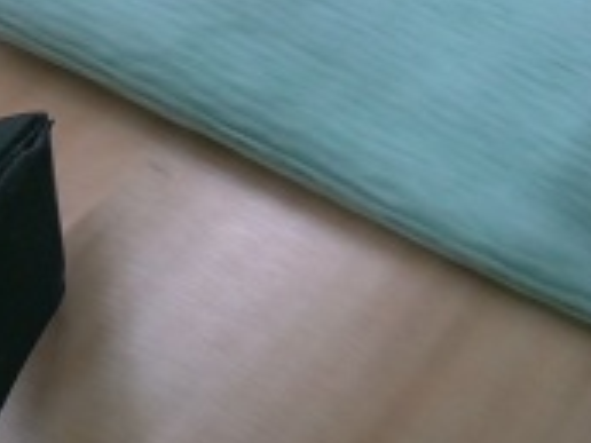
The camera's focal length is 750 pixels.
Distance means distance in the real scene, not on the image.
The distance separating the point at 135,324 and the point at 520,211 is roughly 2.1 inches.
In this image, the depth of the point at 135,324 is roughly 4.1 inches.
The camera's distance to the point at 520,211 comes out to 3.8 inches.
Seen from the camera, the point at 42,8 lies at a depth of 4.6 inches.
